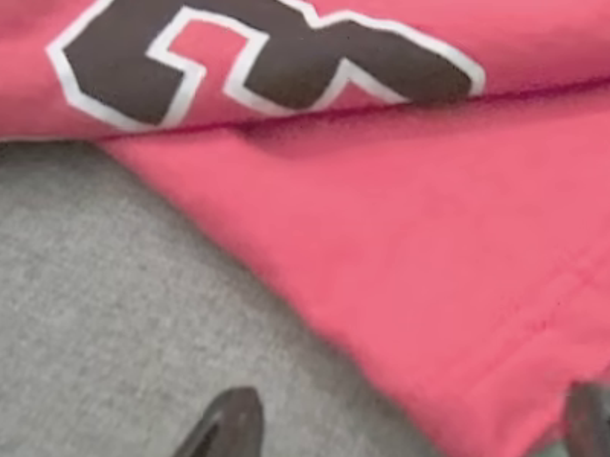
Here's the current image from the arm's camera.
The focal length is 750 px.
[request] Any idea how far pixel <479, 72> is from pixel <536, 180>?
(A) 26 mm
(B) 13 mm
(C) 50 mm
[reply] A
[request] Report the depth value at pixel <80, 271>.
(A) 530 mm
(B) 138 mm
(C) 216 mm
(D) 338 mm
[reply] B
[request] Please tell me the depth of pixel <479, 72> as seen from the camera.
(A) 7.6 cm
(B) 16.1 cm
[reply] B
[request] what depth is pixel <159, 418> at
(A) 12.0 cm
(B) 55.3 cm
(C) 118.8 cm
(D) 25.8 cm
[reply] A
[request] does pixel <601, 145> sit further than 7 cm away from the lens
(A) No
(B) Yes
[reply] B
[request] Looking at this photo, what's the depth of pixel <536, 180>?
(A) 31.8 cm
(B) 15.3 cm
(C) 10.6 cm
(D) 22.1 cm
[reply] B
